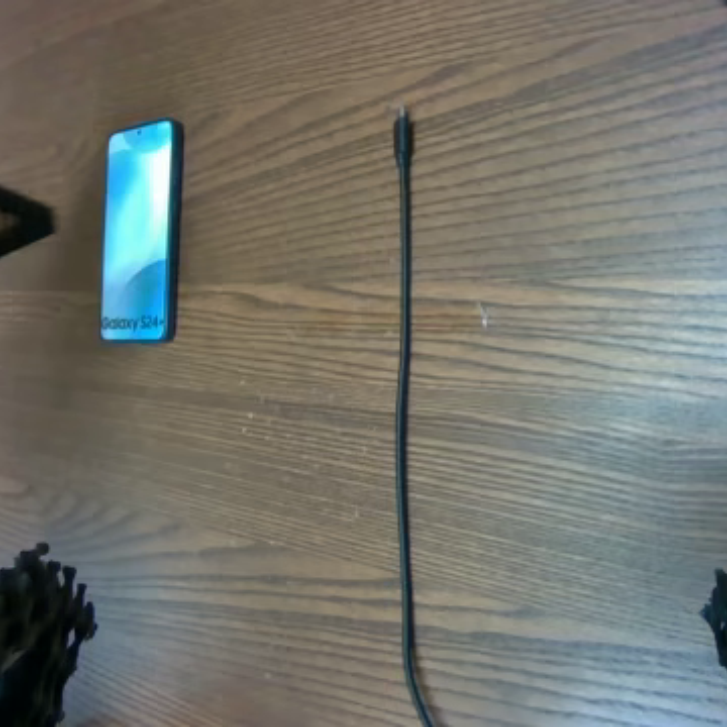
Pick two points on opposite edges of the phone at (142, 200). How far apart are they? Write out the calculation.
True size ≈ 15.6 cm
Edges: (137, 340), (146, 124)
Size in pixels = sqrt((146 - 137)^2 + (340 - 124)^2) = 216 px
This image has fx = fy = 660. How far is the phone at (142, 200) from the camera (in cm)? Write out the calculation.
Distance from the camera = focal length * true size / size in pixels = 660 * 15.6 / 216 = 47.7 cm
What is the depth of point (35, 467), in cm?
53.9
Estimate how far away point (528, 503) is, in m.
0.328
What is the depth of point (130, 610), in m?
0.475
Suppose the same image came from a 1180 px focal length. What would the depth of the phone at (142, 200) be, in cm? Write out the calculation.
Distance from the camera = focal length * true size / size in pixels = 1180 * 15.6 / 216 = 85.2 cm
